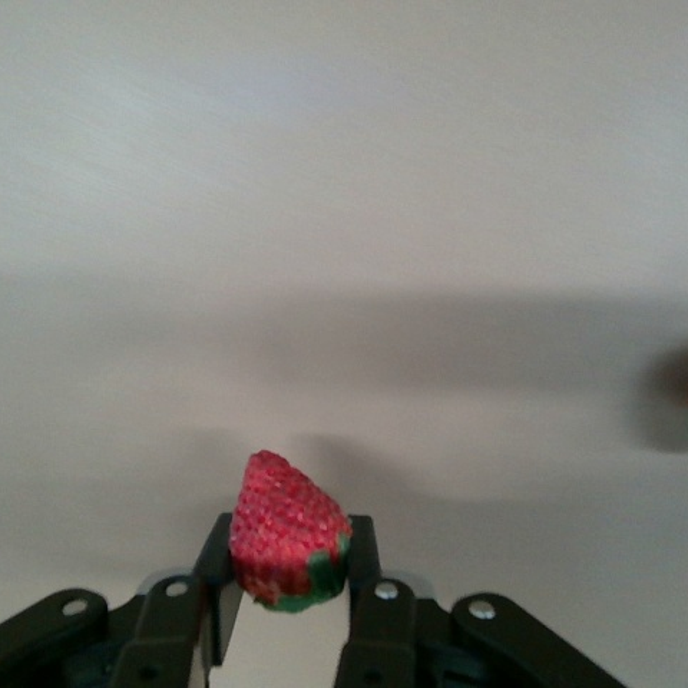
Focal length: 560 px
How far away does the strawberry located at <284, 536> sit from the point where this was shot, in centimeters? about 13.1 cm
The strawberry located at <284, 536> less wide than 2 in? yes
